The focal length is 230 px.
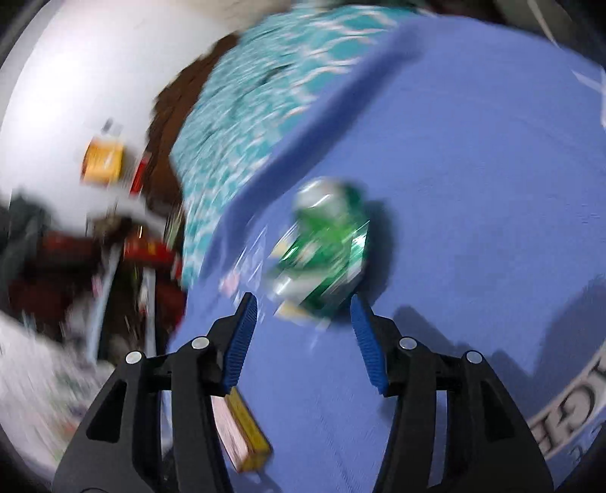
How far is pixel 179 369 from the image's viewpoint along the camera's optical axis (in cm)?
5.9

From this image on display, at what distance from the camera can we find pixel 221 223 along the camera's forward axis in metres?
0.36

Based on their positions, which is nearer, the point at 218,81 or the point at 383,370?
the point at 383,370

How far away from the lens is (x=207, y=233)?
1.677 feet

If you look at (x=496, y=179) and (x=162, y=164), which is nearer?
(x=496, y=179)

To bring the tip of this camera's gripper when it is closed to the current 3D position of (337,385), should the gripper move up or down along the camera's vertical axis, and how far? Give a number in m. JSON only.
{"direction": "down", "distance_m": 0.068}

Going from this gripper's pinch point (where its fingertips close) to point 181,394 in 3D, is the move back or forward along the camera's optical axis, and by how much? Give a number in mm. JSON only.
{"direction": "back", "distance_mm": 79}

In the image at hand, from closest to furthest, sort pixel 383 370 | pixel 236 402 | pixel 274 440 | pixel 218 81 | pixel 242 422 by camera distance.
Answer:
pixel 383 370, pixel 274 440, pixel 242 422, pixel 236 402, pixel 218 81

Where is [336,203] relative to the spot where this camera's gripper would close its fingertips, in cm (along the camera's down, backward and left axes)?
(-6.3, -2.1, -2.1)

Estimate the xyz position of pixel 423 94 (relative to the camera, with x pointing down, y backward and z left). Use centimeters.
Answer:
(-14.3, -16.8, -11.5)

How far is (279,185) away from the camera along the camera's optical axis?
0.31 metres

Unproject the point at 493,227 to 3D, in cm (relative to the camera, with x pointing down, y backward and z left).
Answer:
(-1.0, -10.1, -11.0)

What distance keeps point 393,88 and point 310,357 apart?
285 millimetres

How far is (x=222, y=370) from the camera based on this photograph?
67mm

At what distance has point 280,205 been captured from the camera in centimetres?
31.7

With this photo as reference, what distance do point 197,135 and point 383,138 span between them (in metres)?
1.60

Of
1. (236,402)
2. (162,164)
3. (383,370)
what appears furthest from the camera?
(162,164)

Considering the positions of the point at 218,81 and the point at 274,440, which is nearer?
the point at 274,440

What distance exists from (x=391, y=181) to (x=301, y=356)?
0.17 meters

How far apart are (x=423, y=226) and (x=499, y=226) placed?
0.177ft

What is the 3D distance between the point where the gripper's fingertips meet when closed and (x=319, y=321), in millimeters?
68

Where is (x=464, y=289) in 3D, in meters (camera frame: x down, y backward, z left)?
(0.025, -0.107, -0.091)

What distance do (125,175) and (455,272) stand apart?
7.518 feet

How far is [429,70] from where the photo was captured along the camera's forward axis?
0.543 feet

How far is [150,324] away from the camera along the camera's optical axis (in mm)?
1208

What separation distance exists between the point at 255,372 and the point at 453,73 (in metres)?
0.38

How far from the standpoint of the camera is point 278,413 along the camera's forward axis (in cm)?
18.1
